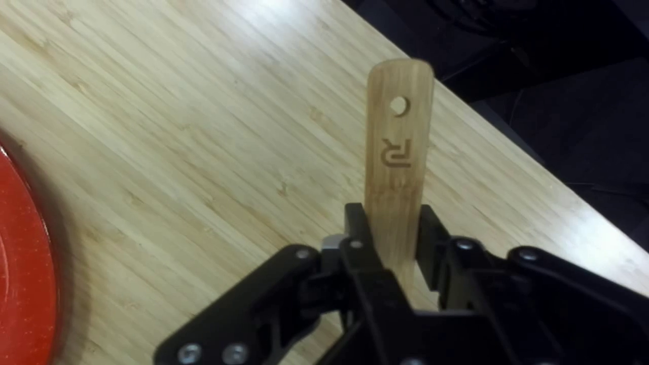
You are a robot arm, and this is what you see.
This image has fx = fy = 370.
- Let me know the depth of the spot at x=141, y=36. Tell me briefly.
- Somewhere near 22.3 centimetres.
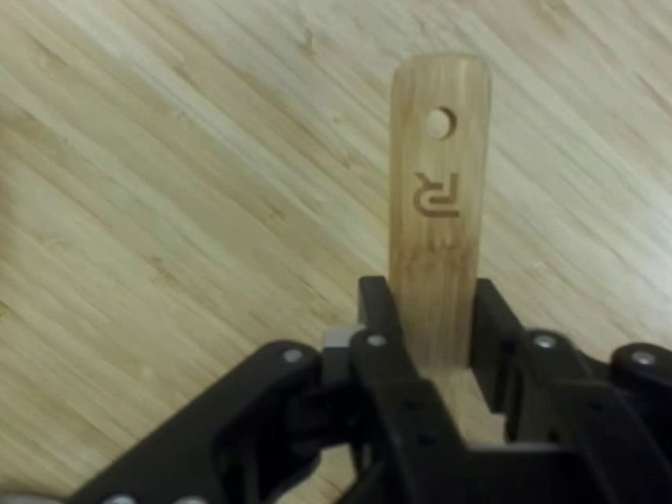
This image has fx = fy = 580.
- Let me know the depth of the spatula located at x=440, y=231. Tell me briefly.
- Somewhere near 14.8 centimetres.
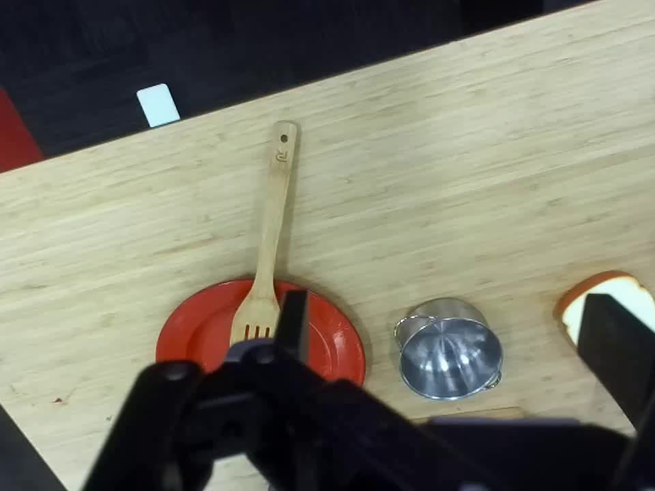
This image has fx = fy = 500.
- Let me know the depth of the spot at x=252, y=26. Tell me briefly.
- Somewhere near 120.6 centimetres.
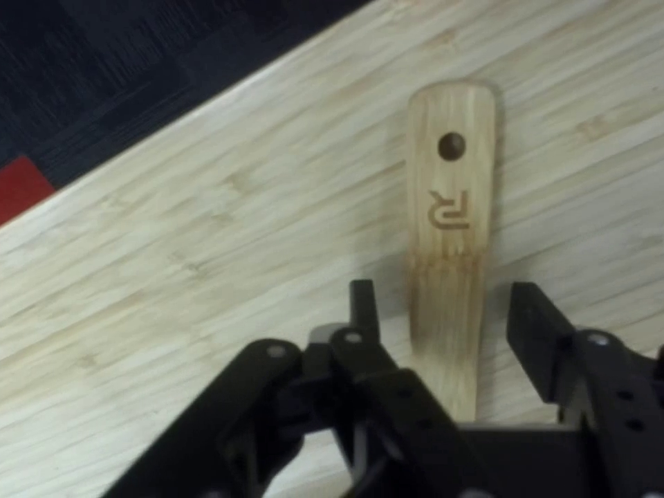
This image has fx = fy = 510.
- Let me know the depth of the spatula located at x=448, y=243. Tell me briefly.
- Somewhere near 15.0 centimetres.
